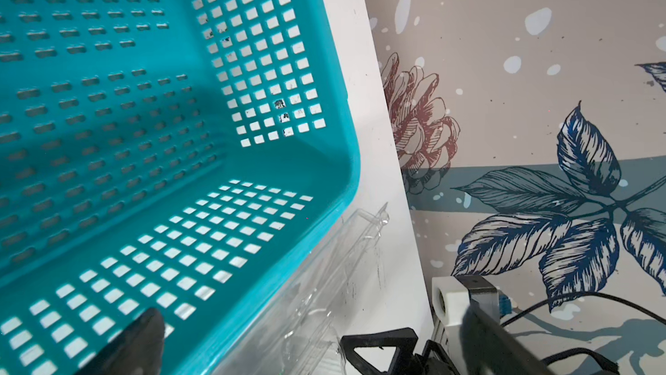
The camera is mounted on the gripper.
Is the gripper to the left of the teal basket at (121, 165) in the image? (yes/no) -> No
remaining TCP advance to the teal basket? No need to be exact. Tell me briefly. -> Roughly 105 mm.
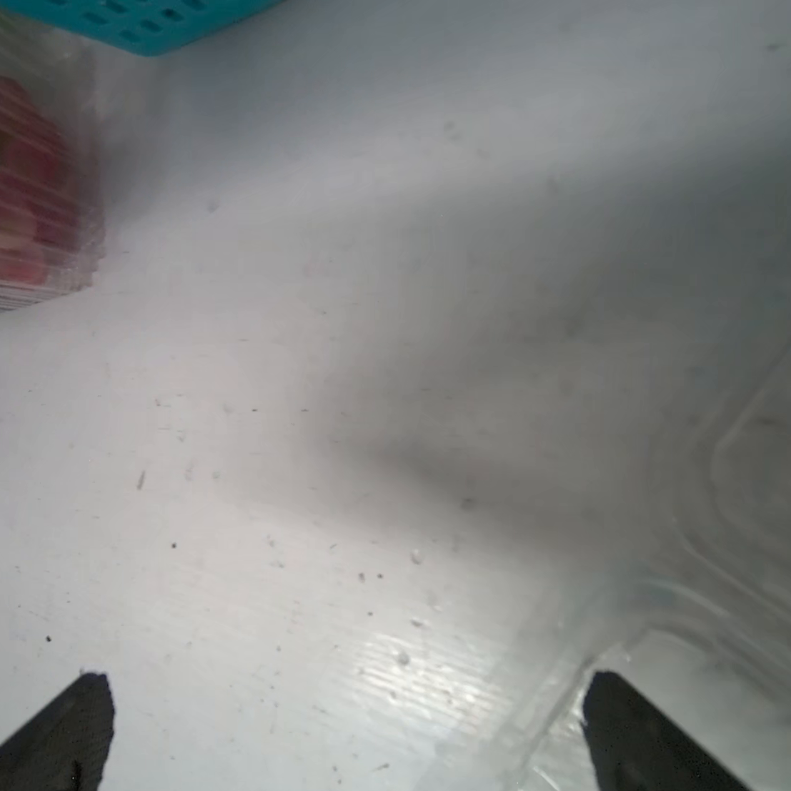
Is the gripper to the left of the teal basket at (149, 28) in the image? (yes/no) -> No
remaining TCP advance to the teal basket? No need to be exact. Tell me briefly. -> Roughly 139 mm.
